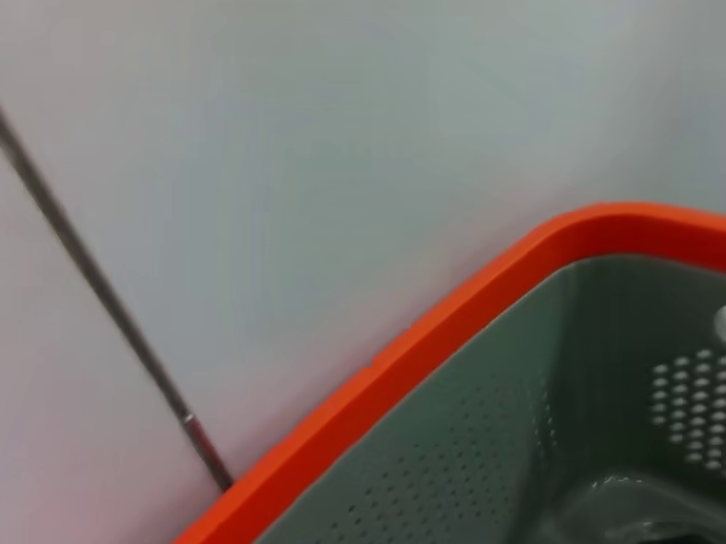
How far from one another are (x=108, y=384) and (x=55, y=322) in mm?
32

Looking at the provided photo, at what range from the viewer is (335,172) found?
281mm

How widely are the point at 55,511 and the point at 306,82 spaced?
17.3 cm

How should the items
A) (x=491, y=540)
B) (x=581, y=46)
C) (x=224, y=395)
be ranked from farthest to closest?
(x=491, y=540), (x=581, y=46), (x=224, y=395)

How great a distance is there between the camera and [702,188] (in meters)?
0.47

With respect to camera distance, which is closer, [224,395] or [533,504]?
[224,395]

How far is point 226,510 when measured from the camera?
0.890 ft

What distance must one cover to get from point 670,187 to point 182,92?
325mm

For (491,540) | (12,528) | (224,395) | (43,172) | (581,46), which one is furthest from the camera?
(491,540)

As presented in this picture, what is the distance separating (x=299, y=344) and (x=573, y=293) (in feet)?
0.46

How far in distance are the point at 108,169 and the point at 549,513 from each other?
329 millimetres

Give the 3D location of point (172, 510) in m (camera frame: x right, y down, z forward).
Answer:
(-0.075, 0.094, 0.292)

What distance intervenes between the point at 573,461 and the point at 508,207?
6.53 inches

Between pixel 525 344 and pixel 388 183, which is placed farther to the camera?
pixel 525 344

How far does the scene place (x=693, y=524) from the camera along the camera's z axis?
16.25 inches

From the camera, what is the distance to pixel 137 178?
23.2 centimetres

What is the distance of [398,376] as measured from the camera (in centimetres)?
30.7

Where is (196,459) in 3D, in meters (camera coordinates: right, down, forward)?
(-0.065, 0.074, 0.290)

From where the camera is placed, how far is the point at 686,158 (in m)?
0.45

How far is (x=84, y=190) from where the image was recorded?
223 mm

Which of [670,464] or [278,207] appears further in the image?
[670,464]

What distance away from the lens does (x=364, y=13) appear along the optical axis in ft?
0.86

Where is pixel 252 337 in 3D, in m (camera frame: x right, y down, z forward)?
(-0.043, 0.025, 0.285)
